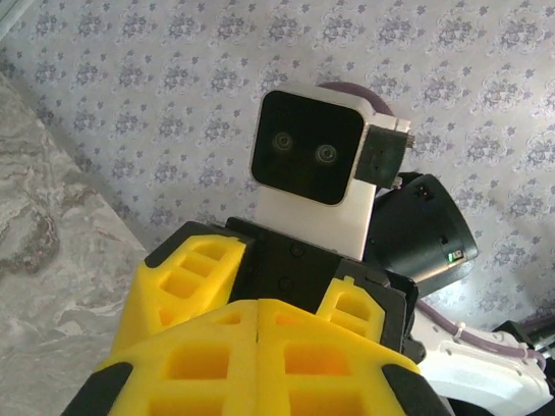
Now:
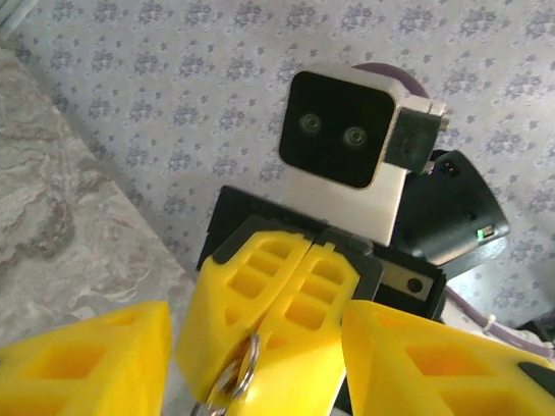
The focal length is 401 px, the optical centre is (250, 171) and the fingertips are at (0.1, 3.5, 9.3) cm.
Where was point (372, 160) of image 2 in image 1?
[343, 177]
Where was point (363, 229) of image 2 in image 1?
[336, 246]
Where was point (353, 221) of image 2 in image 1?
[327, 238]
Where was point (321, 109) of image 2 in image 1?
[292, 127]
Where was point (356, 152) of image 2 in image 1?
[328, 169]
